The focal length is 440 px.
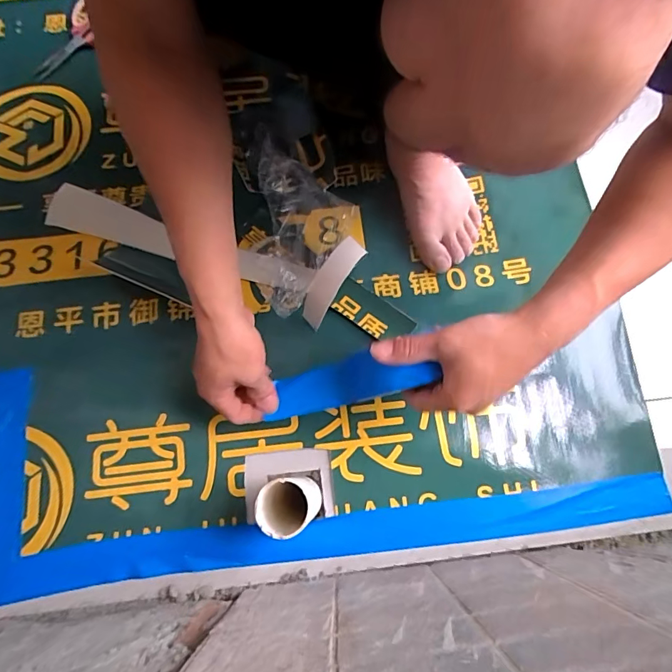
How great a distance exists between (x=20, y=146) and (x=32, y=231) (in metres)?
0.138

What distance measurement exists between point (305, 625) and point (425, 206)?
456mm

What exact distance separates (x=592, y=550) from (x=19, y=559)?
61.4 cm

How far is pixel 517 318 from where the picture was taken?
0.351m

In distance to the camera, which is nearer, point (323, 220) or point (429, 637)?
point (429, 637)

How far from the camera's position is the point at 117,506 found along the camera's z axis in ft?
1.611

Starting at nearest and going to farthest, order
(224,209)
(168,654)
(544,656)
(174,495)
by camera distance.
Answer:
1. (544,656)
2. (168,654)
3. (224,209)
4. (174,495)

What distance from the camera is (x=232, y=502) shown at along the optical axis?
1.609ft

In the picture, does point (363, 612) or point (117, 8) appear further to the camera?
point (363, 612)

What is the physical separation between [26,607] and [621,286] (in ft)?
2.136

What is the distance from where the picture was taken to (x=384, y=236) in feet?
1.890

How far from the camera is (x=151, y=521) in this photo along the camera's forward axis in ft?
1.596

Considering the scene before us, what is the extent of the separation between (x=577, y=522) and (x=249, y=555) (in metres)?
0.364

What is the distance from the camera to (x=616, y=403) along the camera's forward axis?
0.515 meters

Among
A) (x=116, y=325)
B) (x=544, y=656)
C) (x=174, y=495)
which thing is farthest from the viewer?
(x=116, y=325)

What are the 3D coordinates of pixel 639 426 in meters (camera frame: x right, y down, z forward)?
(0.351, 0.105, 0.510)

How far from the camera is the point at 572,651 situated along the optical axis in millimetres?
249

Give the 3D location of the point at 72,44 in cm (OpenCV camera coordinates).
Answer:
(-39.7, -43.8, 66.2)

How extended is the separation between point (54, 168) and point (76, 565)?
51.4 centimetres

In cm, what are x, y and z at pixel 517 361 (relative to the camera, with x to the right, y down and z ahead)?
(14.6, 2.0, 35.4)

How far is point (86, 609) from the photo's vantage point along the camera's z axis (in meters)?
0.461

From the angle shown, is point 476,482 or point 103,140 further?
point 103,140

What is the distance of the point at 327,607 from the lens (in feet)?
1.236
